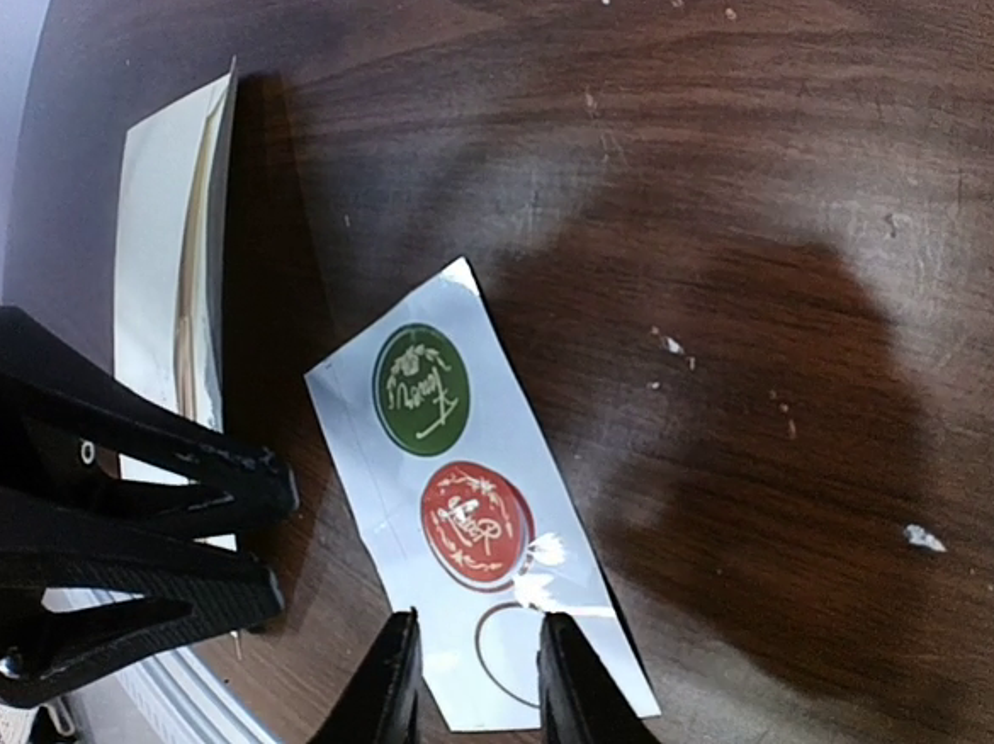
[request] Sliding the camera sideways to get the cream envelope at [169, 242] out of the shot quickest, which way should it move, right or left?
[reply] right
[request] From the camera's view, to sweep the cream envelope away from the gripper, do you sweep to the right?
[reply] no
